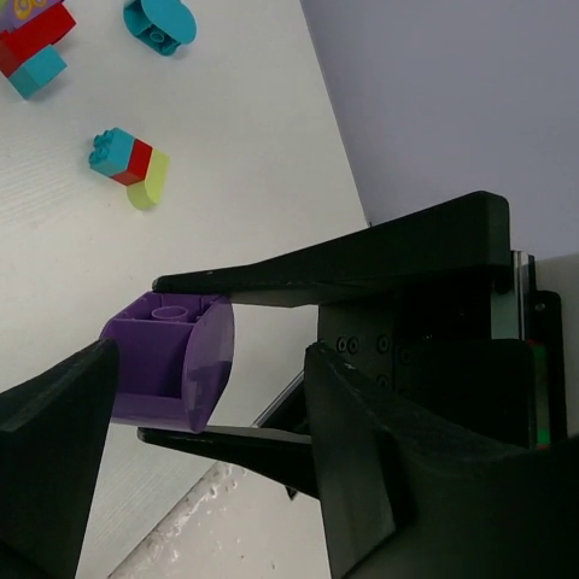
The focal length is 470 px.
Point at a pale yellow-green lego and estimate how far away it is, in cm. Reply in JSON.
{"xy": [145, 193], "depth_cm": 41.1}
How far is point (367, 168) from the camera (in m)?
0.718
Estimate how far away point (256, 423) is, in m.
0.540
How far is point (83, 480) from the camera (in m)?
0.116
